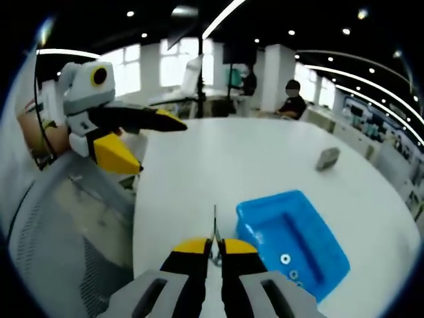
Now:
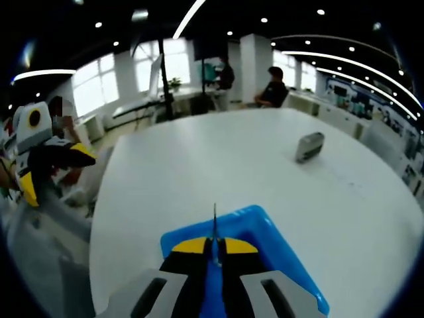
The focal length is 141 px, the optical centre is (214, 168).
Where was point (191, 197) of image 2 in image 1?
[239, 185]
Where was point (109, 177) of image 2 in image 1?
[151, 160]
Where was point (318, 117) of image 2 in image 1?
[334, 134]
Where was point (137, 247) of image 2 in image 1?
[193, 222]
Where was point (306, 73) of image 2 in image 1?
[325, 90]
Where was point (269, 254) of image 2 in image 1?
[304, 229]
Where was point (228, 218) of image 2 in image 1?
[281, 197]
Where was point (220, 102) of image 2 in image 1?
[242, 107]
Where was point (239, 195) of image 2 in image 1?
[277, 188]
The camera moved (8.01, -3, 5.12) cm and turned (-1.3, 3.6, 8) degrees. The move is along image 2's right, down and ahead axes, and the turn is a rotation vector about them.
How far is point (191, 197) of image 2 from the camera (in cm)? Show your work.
In image 1: (239, 185)
Lens distortion: small
Without the rotation = (239, 185) rotated by (1.3, -3.6, -8) degrees = (232, 179)
Parallax in x = 232 - 191 = 41 px
Pixels from centre = 232 - 214 = 18 px
Depth = (focal length * move right - pixels from centre * move ahead) / parallax = (141 * 8.01 - 18 * 5.12) / 41 = (1129.41 - 92.16) / 41 = 1037.25 / 41 = 25.3 cm
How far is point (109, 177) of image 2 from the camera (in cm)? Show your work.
In image 1: (151, 160)
Lens distortion: too large to triangulate
Depth ≈ 30.0 cm
